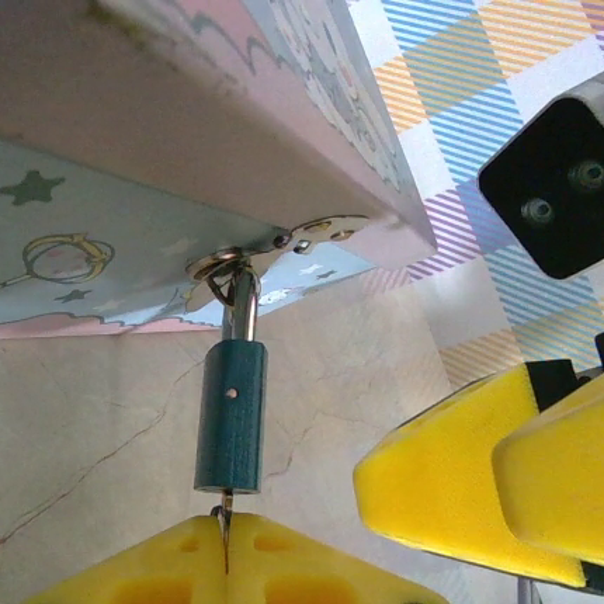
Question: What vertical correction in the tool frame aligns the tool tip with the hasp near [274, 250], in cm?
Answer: 4.3 centimetres up

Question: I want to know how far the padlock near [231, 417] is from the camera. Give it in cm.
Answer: approx. 8.8 centimetres

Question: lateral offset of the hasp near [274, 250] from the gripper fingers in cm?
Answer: 0.9 centimetres right

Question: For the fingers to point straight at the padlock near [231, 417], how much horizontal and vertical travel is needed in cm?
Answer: 0.1 centimetres right; 2.3 centimetres up

